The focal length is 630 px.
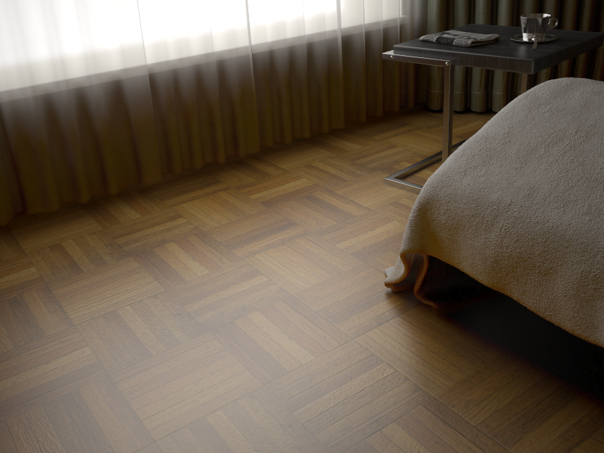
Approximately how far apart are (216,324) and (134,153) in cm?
102

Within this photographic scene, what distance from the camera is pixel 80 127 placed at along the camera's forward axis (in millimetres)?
2239

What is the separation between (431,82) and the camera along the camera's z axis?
3.11 m

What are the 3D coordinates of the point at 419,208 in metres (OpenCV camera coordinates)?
(0.28, -0.04, 1.49)

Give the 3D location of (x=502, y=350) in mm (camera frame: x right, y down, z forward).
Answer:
(460, 283, 1476)

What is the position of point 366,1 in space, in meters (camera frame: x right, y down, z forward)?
(0.29, -1.02, 2.82)

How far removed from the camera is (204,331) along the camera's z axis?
161 centimetres

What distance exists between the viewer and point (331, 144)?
2.83 metres

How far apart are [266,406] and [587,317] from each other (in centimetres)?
66

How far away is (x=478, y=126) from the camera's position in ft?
9.65

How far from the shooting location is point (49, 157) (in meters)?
2.19

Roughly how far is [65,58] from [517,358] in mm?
1696

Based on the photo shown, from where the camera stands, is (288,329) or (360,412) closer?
(360,412)

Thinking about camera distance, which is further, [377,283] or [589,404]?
[377,283]

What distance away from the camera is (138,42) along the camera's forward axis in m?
2.23

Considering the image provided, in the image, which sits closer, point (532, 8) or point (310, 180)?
point (310, 180)

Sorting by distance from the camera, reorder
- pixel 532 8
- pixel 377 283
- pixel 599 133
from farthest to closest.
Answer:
pixel 532 8 > pixel 377 283 > pixel 599 133

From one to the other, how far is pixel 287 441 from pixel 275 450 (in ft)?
0.10

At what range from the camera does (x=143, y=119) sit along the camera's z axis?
2.33 metres

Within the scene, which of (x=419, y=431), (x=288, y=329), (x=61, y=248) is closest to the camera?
(x=419, y=431)

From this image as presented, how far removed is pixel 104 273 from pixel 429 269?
3.14 ft

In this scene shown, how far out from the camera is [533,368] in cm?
142

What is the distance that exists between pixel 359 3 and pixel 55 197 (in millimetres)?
1522
